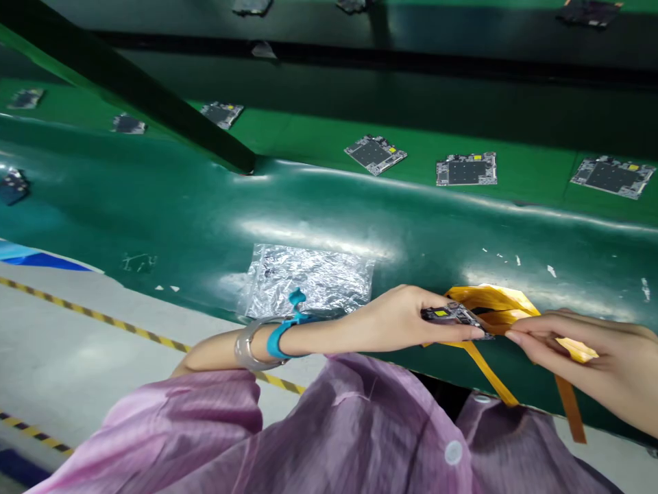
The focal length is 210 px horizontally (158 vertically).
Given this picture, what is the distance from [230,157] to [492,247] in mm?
429

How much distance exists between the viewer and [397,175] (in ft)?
1.081

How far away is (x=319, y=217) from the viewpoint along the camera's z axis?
14.42 inches

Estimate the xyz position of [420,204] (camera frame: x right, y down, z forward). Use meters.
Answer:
(0.132, -0.086, 0.296)

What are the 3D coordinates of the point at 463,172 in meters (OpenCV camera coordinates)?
(0.202, -0.155, 0.287)

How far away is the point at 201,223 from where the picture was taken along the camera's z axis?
469 mm

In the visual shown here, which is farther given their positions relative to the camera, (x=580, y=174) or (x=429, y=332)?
(x=580, y=174)

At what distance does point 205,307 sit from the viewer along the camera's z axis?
1.431 ft

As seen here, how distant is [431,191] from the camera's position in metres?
0.295

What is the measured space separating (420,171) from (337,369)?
0.462m

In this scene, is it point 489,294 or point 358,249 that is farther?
point 358,249

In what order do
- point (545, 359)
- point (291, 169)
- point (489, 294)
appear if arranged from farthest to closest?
point (291, 169), point (489, 294), point (545, 359)

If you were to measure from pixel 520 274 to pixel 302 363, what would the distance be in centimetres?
120.4

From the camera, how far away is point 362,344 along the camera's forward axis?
18.1 centimetres

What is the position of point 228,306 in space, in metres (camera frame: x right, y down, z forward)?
(-0.152, 0.126, 0.414)

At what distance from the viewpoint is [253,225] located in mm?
419

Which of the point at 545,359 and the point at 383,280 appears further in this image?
the point at 383,280

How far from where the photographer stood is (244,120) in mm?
486

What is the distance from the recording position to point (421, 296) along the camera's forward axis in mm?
182

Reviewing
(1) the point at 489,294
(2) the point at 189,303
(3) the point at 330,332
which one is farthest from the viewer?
(2) the point at 189,303

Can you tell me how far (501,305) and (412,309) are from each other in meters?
0.162

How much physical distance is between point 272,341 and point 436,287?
208 millimetres

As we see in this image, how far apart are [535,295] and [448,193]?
8.90 inches
